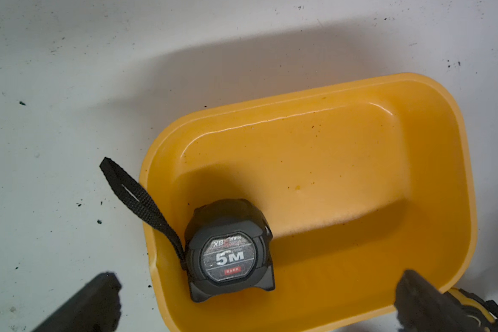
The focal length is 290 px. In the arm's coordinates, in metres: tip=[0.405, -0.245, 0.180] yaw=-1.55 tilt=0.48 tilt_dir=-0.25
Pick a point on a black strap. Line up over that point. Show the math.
Black strap: pixel (128, 189)
Where the gripper would land: (233, 182)
Offset right in the image ≈ -0.071 m
Offset up in the image ≈ 0.010 m (as if seen from straight overhead; perspective puts the point's pixel below the landing spot)
Image right, in the arm's axes = (cos(yaw), sin(yaw)) = (cos(-1.55), sin(-1.55)) = (0.021, -1.000)
Image up, in the arm's axes = (-sin(yaw), cos(yaw)) = (1.000, 0.021)
Move = offset right × image right + offset up × image up = -0.071 × (0.021, -1.000) + 0.010 × (1.000, 0.021) = (0.009, 0.071) m
Goal = tip + move = (0.405, -0.245) + (0.009, 0.071) = (0.414, -0.174) m
Length of the move = √(0.009² + 0.071²) = 0.072 m
Lined up to begin with (within 0.02 m)? 0.072 ≥ 0.02, so no
